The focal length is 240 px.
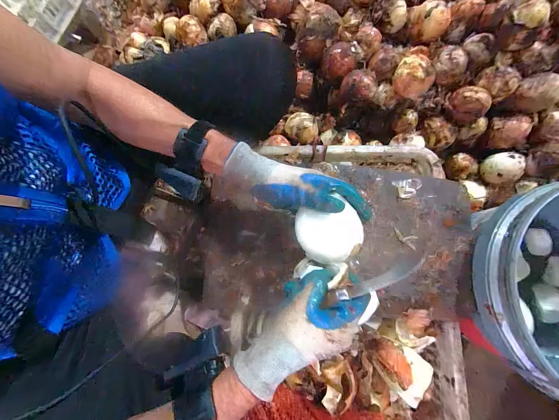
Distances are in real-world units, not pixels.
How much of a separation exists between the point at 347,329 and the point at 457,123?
2.035 feet

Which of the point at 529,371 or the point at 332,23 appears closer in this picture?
the point at 529,371

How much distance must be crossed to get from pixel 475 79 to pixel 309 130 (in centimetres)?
40.6

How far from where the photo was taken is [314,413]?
321 mm

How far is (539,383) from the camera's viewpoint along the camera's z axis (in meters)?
0.322

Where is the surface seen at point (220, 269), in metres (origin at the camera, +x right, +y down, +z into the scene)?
(-0.094, 0.094, 0.384)

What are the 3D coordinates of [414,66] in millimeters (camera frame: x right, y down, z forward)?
(302, -321, 542)

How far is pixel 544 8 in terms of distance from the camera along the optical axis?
0.492 meters

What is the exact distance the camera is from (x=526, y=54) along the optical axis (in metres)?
0.551

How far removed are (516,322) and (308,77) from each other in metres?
0.651

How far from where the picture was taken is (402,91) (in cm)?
57.3

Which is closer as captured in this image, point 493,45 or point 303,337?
point 303,337

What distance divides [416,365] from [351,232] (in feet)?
0.773

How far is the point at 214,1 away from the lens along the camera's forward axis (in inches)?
27.42

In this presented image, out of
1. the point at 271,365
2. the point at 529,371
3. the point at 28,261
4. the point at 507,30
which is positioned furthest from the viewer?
the point at 507,30

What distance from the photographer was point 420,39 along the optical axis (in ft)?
1.984

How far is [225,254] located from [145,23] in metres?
0.849

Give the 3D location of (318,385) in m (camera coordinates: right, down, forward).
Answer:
(0.057, 0.254, 0.350)

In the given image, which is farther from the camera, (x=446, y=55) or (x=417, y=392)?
(x=446, y=55)

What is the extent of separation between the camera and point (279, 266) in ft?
1.248

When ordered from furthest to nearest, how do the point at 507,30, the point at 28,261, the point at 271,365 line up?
the point at 507,30
the point at 28,261
the point at 271,365

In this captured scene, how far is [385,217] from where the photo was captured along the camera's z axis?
1.314ft

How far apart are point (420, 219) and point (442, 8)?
0.525m
